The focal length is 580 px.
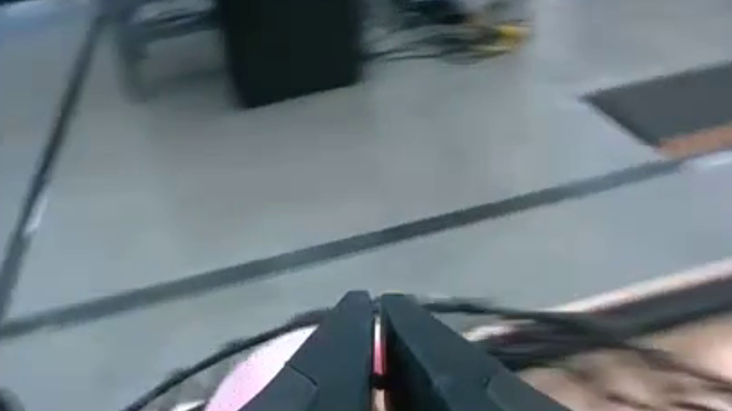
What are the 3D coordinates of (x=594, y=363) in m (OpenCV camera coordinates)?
(0.142, 0.099, 0.370)

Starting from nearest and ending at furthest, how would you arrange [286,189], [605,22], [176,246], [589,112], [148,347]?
[148,347], [176,246], [286,189], [589,112], [605,22]

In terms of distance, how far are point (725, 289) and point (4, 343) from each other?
1614 mm

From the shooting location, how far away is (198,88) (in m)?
2.706

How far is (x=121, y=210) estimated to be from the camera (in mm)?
1929

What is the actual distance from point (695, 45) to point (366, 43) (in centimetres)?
148.7

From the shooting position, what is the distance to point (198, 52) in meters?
3.116

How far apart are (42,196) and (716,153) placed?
2.328 m

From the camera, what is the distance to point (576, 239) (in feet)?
5.601

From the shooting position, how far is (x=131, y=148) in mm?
2292

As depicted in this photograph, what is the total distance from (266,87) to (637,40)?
1708 mm

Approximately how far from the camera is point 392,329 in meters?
0.089

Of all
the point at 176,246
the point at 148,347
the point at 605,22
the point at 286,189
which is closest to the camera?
the point at 148,347

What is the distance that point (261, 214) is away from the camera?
1.874 m

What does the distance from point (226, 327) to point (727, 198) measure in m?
1.507

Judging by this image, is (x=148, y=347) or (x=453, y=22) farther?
(x=453, y=22)

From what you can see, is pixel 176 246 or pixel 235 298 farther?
pixel 176 246

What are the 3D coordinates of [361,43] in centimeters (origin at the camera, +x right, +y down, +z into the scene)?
(-2.5, -70.9, 257.3)

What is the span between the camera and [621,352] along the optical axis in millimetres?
375

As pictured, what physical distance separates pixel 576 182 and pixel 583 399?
66.14 inches

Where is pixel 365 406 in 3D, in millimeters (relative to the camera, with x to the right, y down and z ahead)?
(0, 22, 65)

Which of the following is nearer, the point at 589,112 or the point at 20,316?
the point at 20,316

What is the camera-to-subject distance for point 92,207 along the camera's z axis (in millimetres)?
1950
